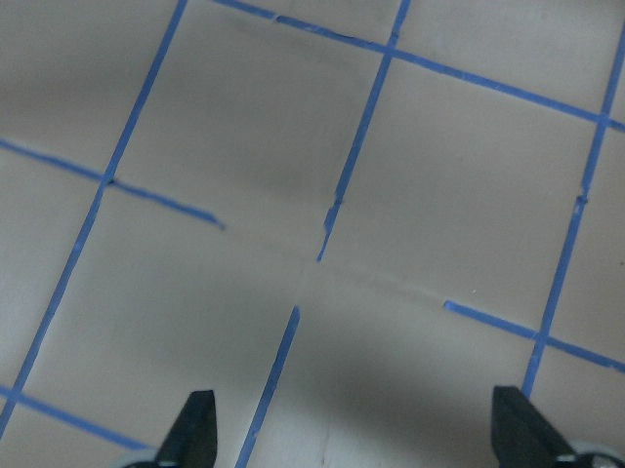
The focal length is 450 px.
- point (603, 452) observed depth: 17.1 in
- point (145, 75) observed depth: 19.2 in
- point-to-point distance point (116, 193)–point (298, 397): 11.1 in
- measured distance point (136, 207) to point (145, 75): 5.7 in
